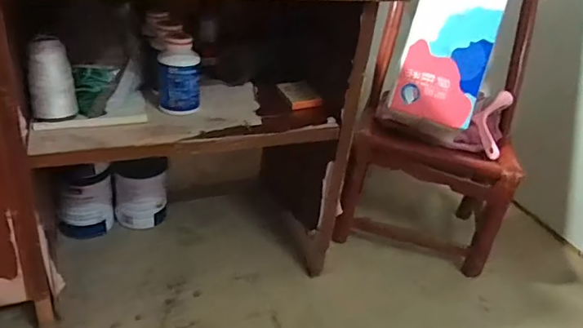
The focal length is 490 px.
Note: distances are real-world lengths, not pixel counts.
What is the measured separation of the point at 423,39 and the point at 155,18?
554 millimetres

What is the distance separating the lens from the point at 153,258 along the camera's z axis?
1225 millimetres

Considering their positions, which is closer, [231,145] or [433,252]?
[231,145]

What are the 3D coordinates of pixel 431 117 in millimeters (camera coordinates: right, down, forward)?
(300, -101, 1042)

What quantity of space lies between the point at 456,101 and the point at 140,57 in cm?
64.9

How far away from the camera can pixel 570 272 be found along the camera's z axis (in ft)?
4.143

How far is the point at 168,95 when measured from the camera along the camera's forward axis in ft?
2.820

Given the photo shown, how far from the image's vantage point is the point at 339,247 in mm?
1305

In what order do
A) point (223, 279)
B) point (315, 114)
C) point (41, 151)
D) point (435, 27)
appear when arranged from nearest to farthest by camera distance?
point (41, 151) < point (315, 114) < point (435, 27) < point (223, 279)

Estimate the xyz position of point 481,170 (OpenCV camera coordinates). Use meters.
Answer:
(0.432, 0.014, 1.105)

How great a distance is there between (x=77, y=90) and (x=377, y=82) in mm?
707

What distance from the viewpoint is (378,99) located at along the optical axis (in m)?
1.228

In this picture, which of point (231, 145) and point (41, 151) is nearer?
point (41, 151)

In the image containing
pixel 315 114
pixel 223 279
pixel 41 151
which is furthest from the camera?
pixel 223 279

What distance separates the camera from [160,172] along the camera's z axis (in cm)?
119.1

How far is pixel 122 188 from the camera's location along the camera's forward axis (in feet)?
3.881

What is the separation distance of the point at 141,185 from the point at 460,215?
2.822 ft

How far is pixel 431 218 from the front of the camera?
130.3cm

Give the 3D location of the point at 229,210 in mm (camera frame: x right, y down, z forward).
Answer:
(-171, 128, 1345)

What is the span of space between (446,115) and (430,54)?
5.24 inches

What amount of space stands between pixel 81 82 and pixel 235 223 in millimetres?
599

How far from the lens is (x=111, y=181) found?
1.164 metres

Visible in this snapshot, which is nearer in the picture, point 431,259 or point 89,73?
point 89,73
